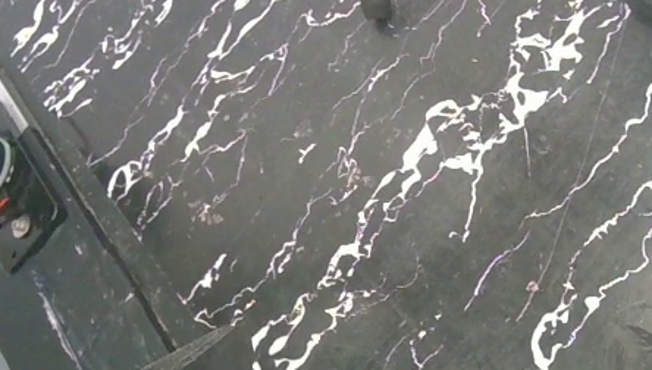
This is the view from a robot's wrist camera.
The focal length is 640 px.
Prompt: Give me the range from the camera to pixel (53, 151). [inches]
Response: 23.5 inches.

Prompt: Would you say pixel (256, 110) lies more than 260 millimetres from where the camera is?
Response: Yep.

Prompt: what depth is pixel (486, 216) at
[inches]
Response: 13.5 inches.

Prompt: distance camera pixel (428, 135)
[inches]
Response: 15.2 inches.

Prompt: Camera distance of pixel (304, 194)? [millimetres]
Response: 423 millimetres.

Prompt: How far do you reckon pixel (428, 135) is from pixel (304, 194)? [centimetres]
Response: 9.1 centimetres.

